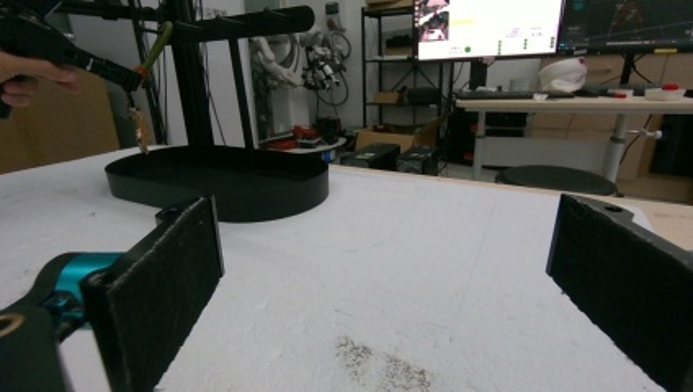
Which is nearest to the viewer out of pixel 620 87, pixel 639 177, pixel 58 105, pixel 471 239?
pixel 471 239

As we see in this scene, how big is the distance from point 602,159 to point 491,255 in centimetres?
176.4

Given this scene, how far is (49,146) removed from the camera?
1.25 meters

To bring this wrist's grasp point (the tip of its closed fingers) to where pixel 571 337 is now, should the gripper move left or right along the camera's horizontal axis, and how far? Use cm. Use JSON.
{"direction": "right", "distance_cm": 10.8}

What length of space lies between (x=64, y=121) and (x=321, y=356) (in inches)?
60.80

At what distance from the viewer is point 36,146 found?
121.7 centimetres

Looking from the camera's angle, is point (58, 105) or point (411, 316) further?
point (58, 105)

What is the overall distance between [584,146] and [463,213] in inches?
66.00

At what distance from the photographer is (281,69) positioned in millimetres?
2781

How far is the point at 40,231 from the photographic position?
0.33 metres

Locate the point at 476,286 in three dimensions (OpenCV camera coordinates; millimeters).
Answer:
(84, 59, 229)

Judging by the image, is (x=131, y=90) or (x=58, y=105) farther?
(x=58, y=105)

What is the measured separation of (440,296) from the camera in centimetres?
22.0

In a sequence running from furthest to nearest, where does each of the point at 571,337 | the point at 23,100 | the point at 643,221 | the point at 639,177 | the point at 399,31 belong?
the point at 399,31 → the point at 639,177 → the point at 23,100 → the point at 643,221 → the point at 571,337

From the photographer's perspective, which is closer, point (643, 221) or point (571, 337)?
point (571, 337)

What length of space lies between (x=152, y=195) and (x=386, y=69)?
3.25 meters

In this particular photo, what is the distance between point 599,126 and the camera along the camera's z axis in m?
2.11

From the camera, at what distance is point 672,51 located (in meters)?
1.35

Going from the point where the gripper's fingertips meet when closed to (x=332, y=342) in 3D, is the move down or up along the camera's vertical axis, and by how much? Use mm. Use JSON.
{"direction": "down", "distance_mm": 71}

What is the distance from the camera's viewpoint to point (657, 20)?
4.416ft

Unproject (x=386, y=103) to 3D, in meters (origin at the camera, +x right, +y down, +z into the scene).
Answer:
(0.359, -0.813, 3.145)

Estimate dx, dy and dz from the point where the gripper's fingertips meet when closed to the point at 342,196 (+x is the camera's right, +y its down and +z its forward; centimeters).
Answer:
(-1.3, -0.5, 28.0)

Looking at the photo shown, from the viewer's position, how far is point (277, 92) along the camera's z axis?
3.02 meters

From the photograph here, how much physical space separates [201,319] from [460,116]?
279.2 cm

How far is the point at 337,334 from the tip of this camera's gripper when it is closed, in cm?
10.6

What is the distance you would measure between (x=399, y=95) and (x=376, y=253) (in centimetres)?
300.6

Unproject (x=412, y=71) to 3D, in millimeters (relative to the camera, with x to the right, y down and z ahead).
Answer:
(609, -1137, 3237)
